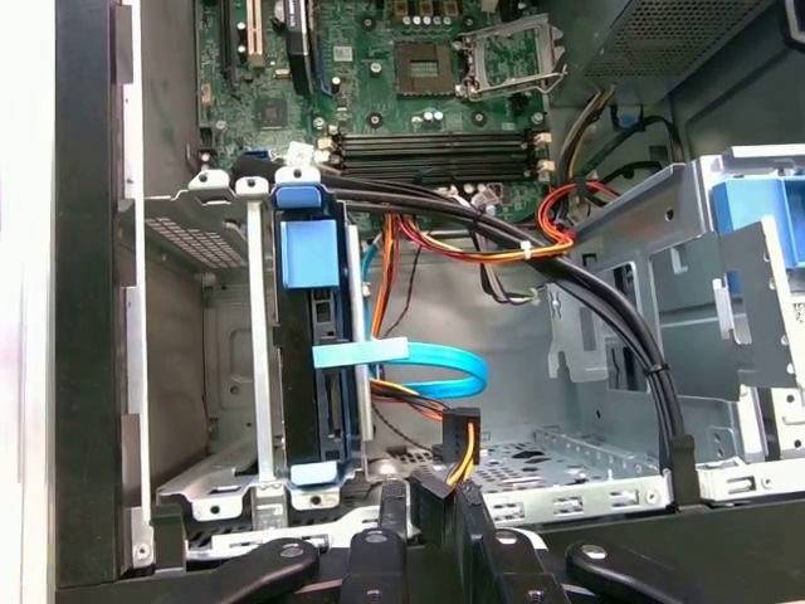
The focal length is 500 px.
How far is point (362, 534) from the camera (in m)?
0.116
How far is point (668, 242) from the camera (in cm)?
23.6
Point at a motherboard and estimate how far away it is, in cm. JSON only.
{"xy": [420, 91], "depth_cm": 35.4}
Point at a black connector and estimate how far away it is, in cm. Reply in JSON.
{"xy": [457, 418], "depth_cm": 19.6}
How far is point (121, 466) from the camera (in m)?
0.166
